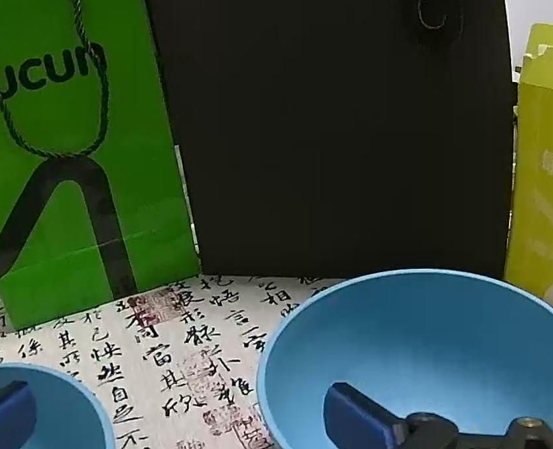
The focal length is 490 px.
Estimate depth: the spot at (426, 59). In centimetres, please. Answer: approx. 31.6 centimetres
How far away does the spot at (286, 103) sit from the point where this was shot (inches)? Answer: approx. 13.9 inches
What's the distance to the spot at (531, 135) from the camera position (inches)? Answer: approx. 12.3 inches
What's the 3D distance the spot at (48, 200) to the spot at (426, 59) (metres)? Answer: approx. 0.303 metres
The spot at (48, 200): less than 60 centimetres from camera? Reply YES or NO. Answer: YES
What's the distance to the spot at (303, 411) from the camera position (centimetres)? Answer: approx. 22.4 centimetres
